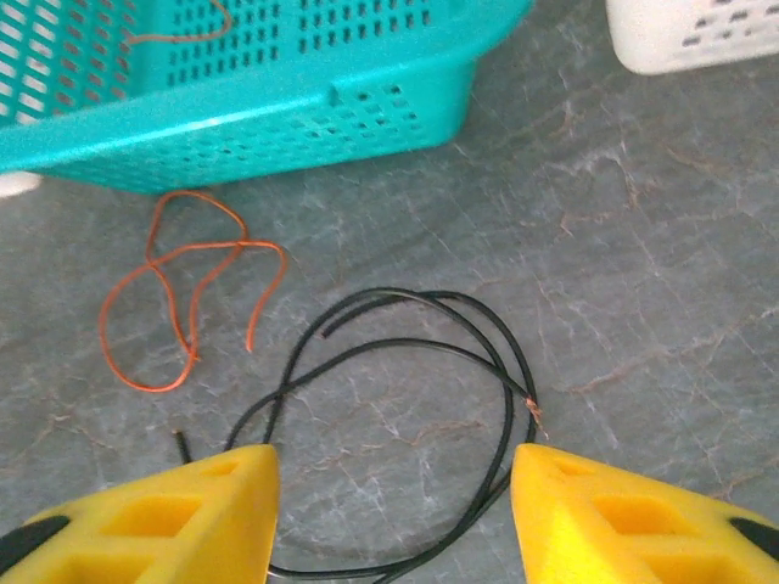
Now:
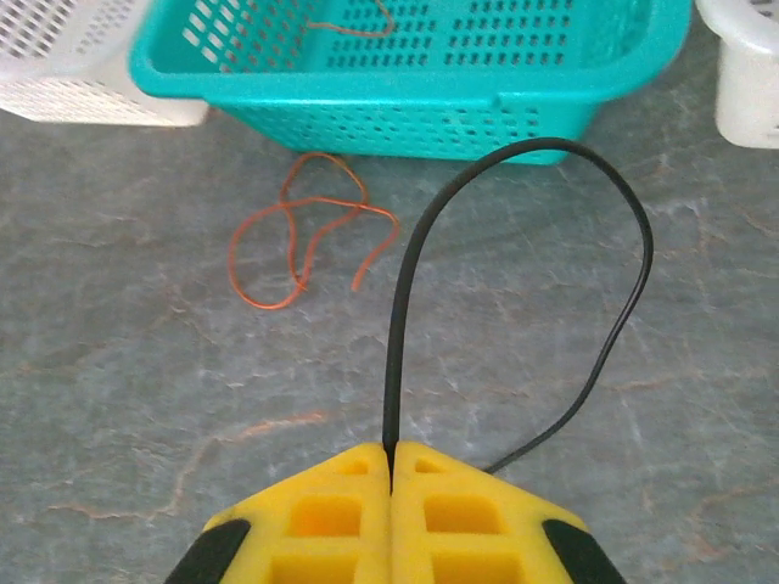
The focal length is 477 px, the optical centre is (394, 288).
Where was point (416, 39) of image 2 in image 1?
[261, 30]
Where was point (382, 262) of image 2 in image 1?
[281, 303]
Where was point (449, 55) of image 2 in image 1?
[303, 41]
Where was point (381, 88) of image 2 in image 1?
[185, 108]
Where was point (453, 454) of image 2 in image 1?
[413, 515]
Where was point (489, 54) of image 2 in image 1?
[347, 29]
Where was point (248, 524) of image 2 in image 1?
on the gripper
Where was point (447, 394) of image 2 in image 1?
[390, 445]
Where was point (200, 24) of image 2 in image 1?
out of view
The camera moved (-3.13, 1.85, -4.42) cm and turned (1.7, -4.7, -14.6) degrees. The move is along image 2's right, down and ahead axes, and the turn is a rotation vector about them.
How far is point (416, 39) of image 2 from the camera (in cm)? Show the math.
Match in image 1: (261, 30)
Lens distortion: small
Corrected for the turn = (261, 30) rotated by (-1.7, 4.7, 14.6) degrees = (369, 32)
Shift in x = 369 - 416 = -47 px
Pixels from centre = 369 - 394 = -25 px
Depth = (focal length * move right - pixels from centre * move ahead) / shift = (477 * (-3.13) - (-25) * (-4.42)) / (-47) = (-1493.01 - 110.5) / (-47) = -1603.51 / (-47) = 34.1 cm
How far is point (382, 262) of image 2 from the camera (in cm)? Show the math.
Match in image 1: (281, 303)
Lens distortion: small
Corrected for the turn = (281, 303) rotated by (-1.7, 4.7, 14.6) degrees = (319, 293)
Shift in x = 319 - 382 = -63 px
Pixels from centre = 319 - 394 = -75 px
Depth = (focal length * move right - pixels from centre * move ahead) / shift = (477 * (-3.13) - (-75) * (-4.42)) / (-63) = (-1493.01 - 331.5) / (-63) = -1824.51 / (-63) = 29.0 cm
